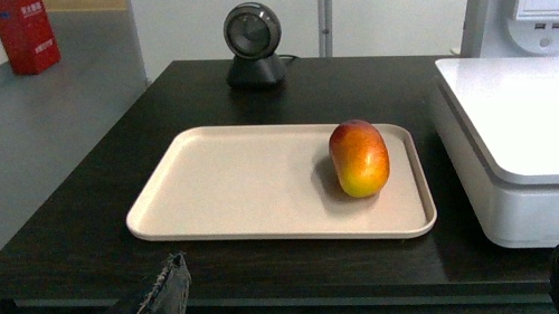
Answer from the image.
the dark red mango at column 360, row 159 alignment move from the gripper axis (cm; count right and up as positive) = 3, -16
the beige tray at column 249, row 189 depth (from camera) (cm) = 50
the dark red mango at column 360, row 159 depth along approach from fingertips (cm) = 32
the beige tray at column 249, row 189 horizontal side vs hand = left
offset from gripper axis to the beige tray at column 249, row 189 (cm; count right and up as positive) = -9, -21
